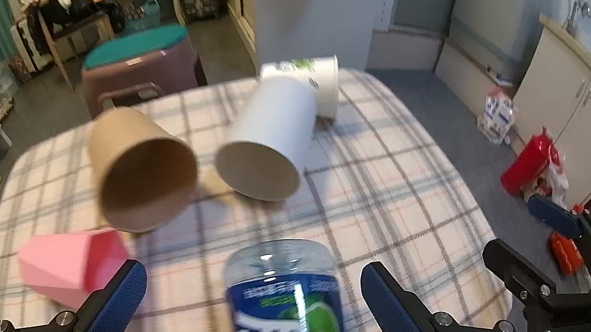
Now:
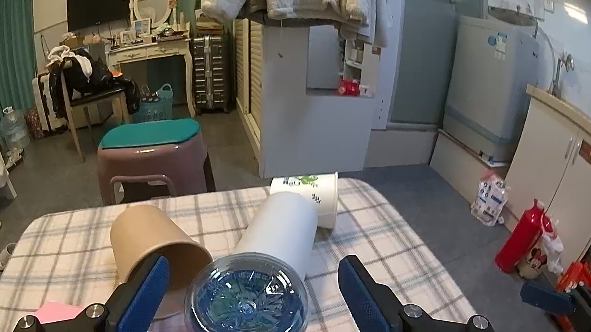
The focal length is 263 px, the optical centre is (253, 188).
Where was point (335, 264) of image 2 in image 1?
[338, 157]
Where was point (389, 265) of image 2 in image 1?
[399, 162]
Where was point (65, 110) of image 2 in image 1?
[48, 46]
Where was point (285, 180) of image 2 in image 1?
[278, 66]
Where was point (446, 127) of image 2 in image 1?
[452, 37]
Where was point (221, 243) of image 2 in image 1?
[209, 140]
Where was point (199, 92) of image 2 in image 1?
[187, 2]
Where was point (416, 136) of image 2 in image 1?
[421, 41]
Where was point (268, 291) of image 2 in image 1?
moved
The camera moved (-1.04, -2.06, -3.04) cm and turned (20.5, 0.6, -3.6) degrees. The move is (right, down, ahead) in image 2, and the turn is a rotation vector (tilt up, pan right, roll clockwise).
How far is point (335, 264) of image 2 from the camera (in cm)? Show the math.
Same point in image 1: (338, 157)
Lens distortion: small
Corrected for the turn = (338, 157) rotated by (-20.5, -0.6, 3.6) degrees = (336, 258)
Shift in y = 258 - 264 = -6 px, too small to triangulate
Depth by eye ≈ 28.0 cm
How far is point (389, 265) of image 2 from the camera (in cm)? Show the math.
Same point in image 1: (399, 162)
Lens distortion: too large to triangulate
Depth by eye ≈ 27.2 cm
